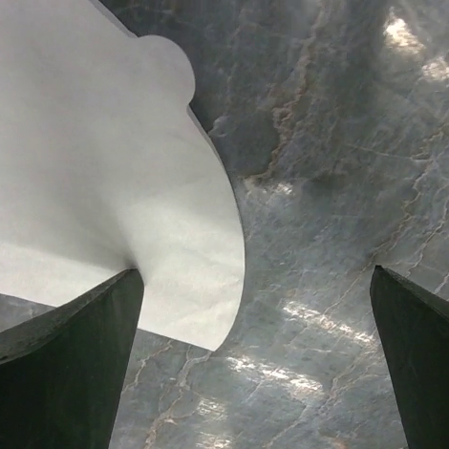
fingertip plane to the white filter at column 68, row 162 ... 6 mm
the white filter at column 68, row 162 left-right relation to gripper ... left
